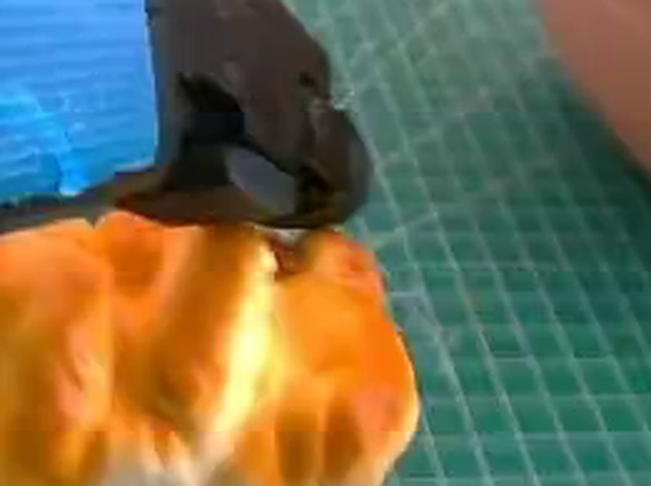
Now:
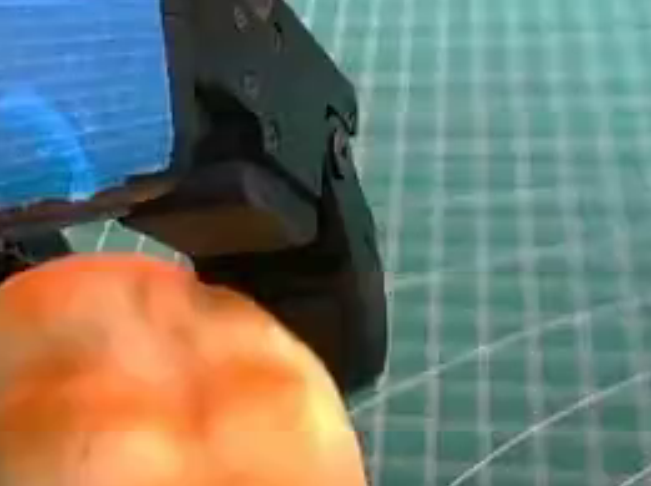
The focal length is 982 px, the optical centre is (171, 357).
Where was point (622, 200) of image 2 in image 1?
out of view
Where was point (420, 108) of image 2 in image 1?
out of view
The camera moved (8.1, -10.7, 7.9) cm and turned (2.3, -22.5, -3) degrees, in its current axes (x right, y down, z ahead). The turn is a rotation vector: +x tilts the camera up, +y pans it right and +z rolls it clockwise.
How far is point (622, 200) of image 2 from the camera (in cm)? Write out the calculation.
Same point in image 1: out of view, so can't triangulate
Depth ≈ 21.1 cm
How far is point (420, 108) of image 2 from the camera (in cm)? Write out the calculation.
Same point in image 1: out of view, so can't triangulate
Depth ≈ 24.3 cm
